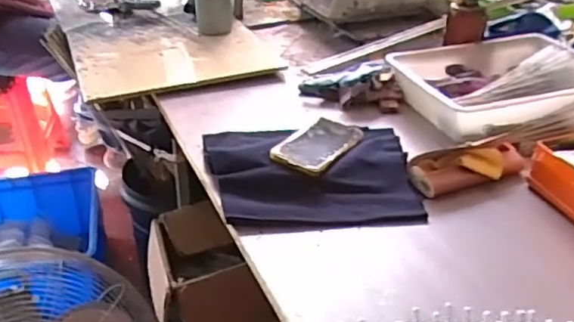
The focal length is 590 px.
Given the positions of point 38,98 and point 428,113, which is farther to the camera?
point 38,98

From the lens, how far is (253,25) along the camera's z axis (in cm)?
133.9

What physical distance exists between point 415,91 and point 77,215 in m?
0.998

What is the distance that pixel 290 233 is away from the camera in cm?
73.1

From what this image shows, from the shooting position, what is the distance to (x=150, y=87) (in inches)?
41.28

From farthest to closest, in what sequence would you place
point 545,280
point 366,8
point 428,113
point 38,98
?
1. point 38,98
2. point 366,8
3. point 428,113
4. point 545,280

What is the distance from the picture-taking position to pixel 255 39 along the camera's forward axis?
1.244m

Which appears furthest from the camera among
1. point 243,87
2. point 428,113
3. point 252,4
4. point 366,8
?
point 252,4

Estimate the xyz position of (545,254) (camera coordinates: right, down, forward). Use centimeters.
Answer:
(29.8, 10.9, 71.1)

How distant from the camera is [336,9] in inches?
48.76

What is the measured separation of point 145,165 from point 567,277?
0.882m

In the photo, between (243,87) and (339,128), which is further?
(243,87)

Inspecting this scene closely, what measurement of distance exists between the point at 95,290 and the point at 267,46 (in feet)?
1.950

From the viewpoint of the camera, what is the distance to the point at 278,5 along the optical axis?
146.1 cm

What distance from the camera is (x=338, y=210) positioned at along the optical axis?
30.57 inches

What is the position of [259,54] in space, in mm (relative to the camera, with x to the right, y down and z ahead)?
(-57, -213, 1181)

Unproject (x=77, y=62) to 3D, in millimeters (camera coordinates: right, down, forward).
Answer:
(-411, -194, 1124)

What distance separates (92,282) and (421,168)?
2.015ft

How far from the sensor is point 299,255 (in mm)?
697

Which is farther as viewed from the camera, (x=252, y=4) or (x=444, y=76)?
(x=252, y=4)

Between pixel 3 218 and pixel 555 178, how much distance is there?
1.319 metres

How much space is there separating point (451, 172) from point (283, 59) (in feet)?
1.554

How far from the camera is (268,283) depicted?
0.661m
